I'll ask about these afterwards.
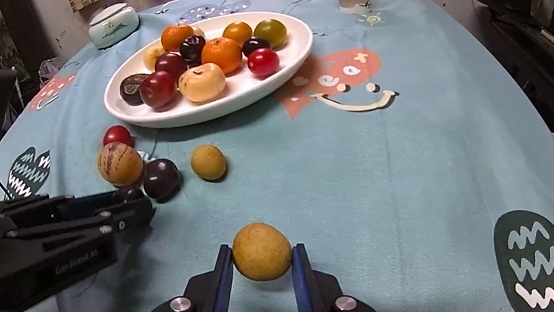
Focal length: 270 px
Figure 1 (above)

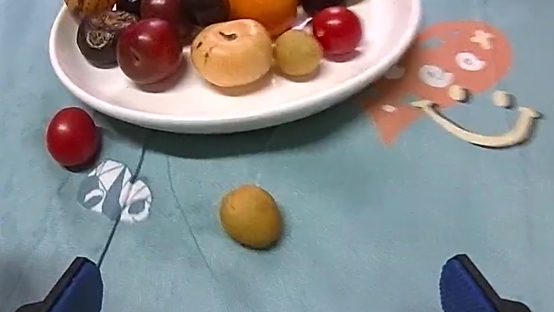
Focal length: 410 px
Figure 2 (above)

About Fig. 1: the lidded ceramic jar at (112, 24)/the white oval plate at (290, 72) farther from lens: The lidded ceramic jar.
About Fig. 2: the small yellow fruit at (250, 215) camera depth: 16.9 cm.
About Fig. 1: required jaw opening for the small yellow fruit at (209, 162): 2.5 cm.
